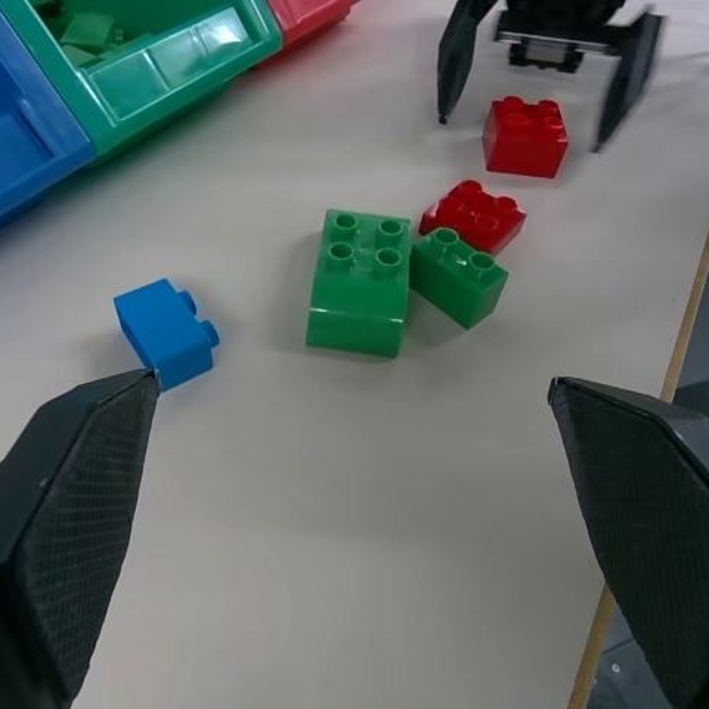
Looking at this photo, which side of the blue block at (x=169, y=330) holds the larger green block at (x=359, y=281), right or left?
right
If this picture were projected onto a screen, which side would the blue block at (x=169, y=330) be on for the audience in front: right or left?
left
